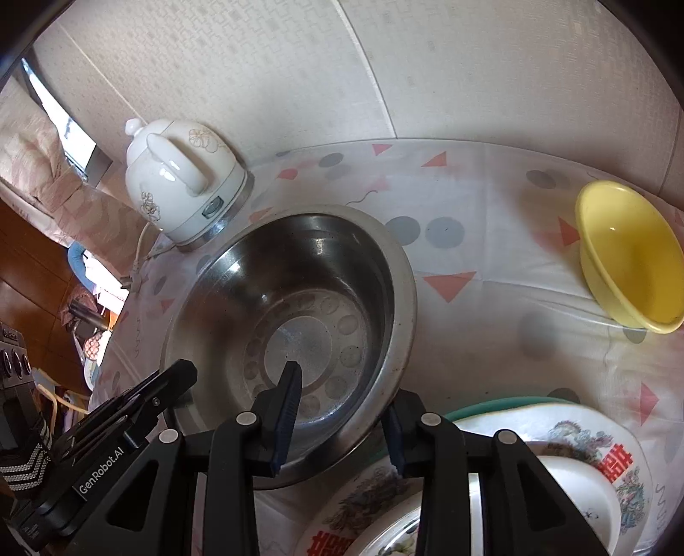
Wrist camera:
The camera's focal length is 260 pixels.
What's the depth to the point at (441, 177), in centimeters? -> 20.8 centimeters.
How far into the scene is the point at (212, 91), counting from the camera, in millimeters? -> 246 millimeters.
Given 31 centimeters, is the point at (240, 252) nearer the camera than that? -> Yep.
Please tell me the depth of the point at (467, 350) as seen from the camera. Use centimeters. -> 14.0 centimeters.
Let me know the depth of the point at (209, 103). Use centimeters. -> 26.5 centimeters.
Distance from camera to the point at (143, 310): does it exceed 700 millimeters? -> Nope.
